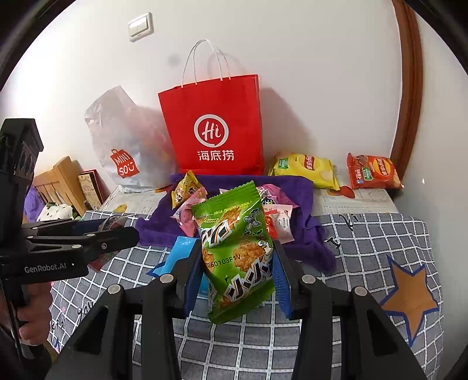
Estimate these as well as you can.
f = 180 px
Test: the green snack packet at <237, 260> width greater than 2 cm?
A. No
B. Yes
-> B
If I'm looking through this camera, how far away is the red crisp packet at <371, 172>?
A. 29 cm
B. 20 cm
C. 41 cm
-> C
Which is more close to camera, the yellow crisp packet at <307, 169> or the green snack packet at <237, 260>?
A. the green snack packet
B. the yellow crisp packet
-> A
